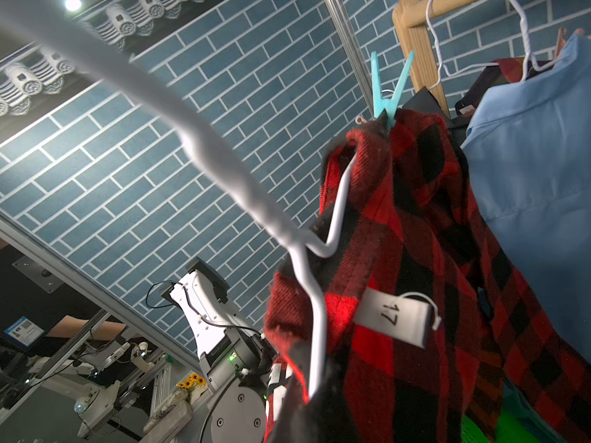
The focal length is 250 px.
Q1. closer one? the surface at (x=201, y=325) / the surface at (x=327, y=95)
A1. The surface at (x=201, y=325)

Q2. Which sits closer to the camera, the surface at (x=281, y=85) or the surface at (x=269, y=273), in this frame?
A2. The surface at (x=281, y=85)

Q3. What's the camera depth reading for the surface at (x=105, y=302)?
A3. Approximately 69.1 centimeters

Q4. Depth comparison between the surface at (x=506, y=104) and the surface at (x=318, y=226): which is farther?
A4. The surface at (x=506, y=104)

